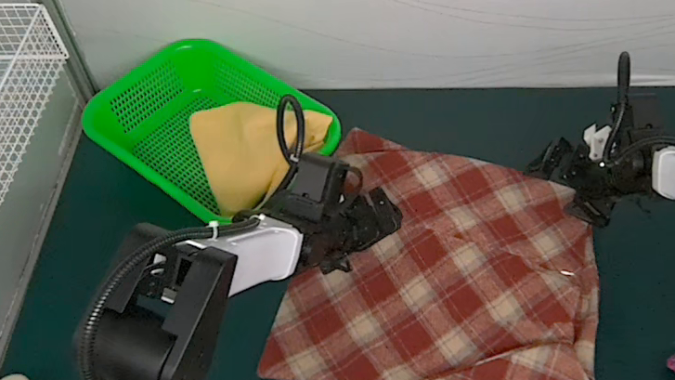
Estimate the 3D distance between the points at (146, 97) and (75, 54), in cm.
15.3
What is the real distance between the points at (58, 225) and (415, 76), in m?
0.65
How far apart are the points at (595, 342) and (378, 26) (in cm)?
60.6
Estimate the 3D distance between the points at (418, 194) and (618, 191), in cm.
30.5
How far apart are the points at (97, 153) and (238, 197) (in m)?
0.23
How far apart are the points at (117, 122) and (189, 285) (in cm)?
69.1
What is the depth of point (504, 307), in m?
0.96
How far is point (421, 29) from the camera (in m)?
1.16
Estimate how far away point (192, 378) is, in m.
0.53
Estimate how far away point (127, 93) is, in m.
1.13
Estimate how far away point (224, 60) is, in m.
1.18
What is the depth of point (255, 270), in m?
0.64
